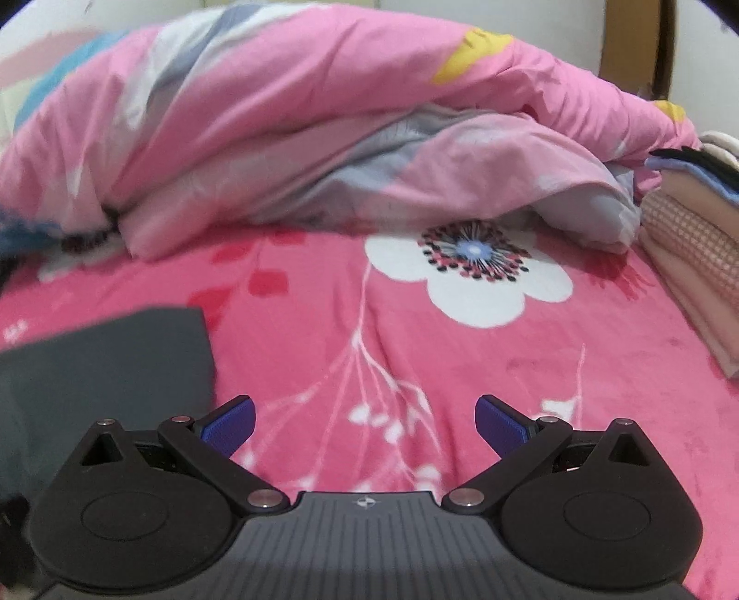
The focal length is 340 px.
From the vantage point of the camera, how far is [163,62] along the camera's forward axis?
239 millimetres

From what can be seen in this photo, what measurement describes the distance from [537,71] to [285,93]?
0.335 meters

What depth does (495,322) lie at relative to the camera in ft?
0.989

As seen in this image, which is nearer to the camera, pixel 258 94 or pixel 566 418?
pixel 566 418

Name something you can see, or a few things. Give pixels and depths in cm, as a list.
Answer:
- pink duvet (323,138): 35.0 cm
- trousers (101,364): 20.0 cm

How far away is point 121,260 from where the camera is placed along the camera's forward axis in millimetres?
375

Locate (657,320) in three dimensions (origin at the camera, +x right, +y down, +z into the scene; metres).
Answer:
(0.357, 0.005, 0.310)

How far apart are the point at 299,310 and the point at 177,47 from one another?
1.053ft

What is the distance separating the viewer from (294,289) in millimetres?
337

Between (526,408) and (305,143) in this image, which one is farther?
(305,143)

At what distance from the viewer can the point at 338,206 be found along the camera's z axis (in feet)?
1.291

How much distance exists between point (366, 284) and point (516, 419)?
0.251 metres

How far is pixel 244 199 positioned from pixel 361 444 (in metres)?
0.308

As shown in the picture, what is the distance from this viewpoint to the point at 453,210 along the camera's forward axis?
1.249 ft

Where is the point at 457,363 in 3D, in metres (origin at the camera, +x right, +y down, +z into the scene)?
(0.072, 0.037, 0.262)

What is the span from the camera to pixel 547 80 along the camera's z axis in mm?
347

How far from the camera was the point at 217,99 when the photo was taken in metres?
0.278

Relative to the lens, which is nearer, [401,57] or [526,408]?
[526,408]
